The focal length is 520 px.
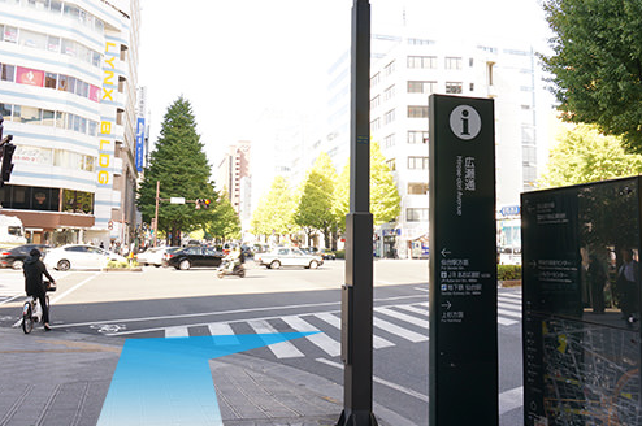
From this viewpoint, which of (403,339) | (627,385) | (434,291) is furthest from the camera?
(403,339)

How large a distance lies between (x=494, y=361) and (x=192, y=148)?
180 feet

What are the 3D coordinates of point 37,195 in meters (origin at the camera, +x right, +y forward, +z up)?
(-24.58, 43.88, 1.51)

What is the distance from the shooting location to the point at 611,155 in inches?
1356

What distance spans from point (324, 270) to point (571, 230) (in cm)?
3268

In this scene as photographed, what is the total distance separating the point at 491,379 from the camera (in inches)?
150

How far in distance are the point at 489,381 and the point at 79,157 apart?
4941 cm

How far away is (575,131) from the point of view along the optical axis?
37349 millimetres

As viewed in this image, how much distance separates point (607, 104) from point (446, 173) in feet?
40.6

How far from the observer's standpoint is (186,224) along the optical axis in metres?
55.7

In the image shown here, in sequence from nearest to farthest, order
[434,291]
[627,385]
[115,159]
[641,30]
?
1. [627,385]
2. [434,291]
3. [641,30]
4. [115,159]

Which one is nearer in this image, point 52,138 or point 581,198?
point 581,198

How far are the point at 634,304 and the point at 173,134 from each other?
56.2m

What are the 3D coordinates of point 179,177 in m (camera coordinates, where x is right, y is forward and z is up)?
(-14.92, 54.24, 3.78)

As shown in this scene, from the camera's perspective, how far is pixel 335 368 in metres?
8.59

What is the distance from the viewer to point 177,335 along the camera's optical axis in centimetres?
1100

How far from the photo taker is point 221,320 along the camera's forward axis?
43.3 feet

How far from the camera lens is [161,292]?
19.3 m

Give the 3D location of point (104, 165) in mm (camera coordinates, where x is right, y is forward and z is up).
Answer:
(-20949, 49266, 4588)

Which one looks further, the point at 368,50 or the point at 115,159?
the point at 115,159

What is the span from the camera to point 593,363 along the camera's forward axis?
3229 millimetres

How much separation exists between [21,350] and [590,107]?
48.9ft

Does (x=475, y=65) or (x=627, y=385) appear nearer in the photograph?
(x=627, y=385)
